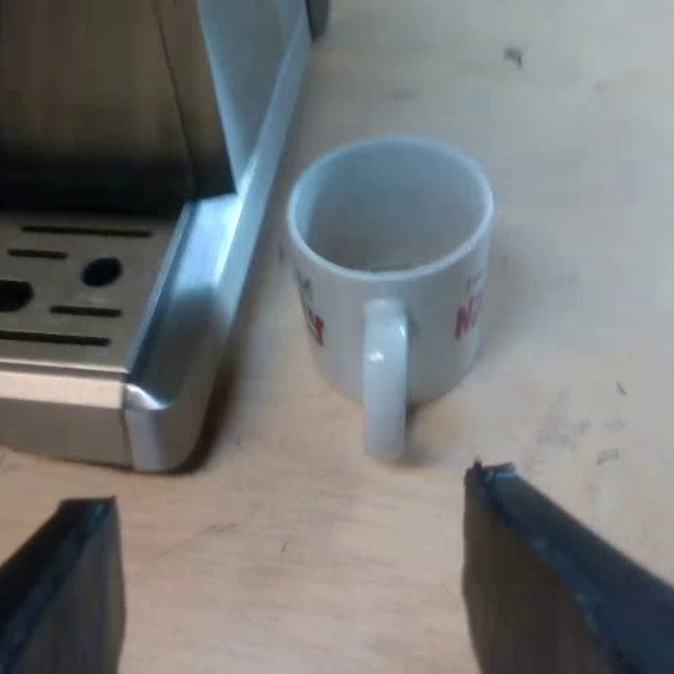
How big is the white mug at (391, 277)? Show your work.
Physical span ~ 13.5 cm
Edge pixels: (391, 138), (391, 457)
Span in the image = 457 - 138 = 319 px
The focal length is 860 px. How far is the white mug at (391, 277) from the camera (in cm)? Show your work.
Distance = focal length * physical span / span in the image = 860 * 13.5 / 319 = 36.4 cm
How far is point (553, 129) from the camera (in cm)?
49.7
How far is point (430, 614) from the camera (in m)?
0.337
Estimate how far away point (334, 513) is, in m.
0.368
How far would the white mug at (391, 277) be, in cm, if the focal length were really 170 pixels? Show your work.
Distance = focal length * physical span / span in the image = 170 * 13.5 / 319 = 7.2 cm
